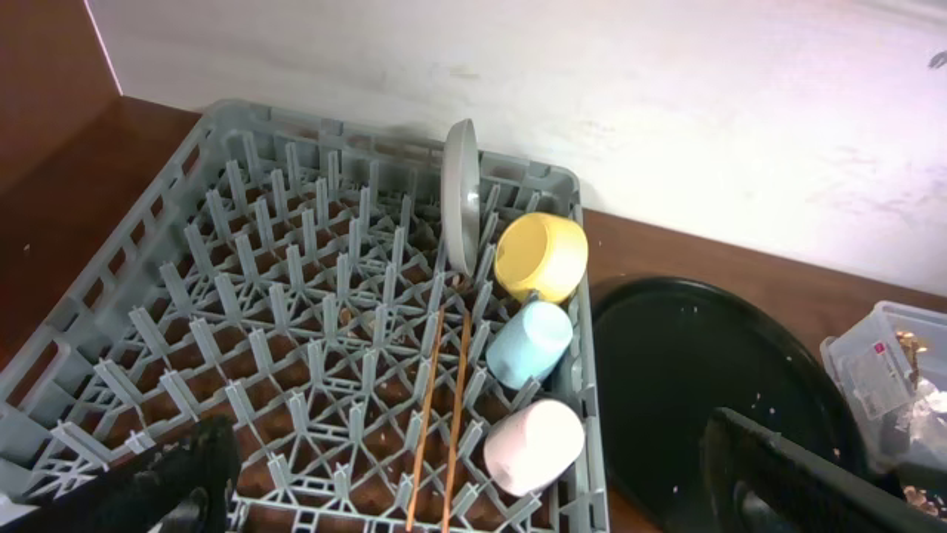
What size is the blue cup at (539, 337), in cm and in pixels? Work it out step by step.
Actual span ≈ 10.2 cm
Opposite edges: (498, 379), (564, 313)
Span in the image = √((564 - 498)² + (379 - 313)²) = 93 px
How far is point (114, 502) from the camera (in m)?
0.06
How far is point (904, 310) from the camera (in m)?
0.63
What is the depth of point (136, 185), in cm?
62.3
